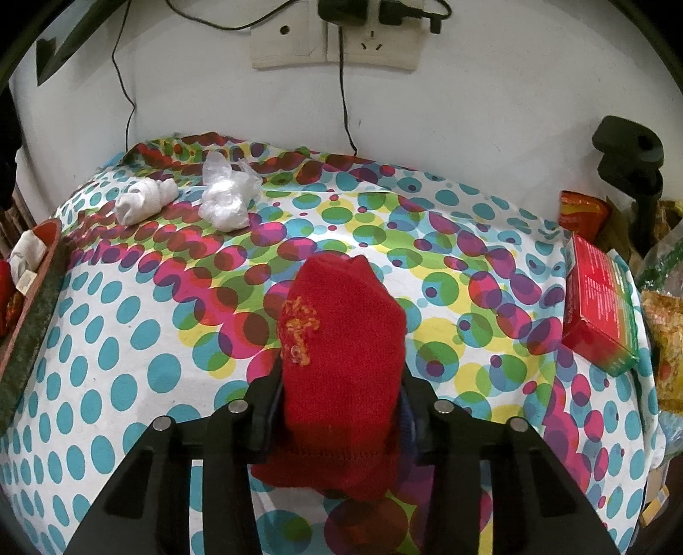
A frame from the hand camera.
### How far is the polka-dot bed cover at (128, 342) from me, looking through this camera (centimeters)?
12.8 cm, roughly.

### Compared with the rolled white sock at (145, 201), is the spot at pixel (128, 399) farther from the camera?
no

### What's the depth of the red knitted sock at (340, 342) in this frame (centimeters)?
Depth: 8.1 cm.

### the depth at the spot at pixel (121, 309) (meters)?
Close to 0.144 m.

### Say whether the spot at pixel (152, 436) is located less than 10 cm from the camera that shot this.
yes

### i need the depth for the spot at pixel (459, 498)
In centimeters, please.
About 4.1 cm from the camera.

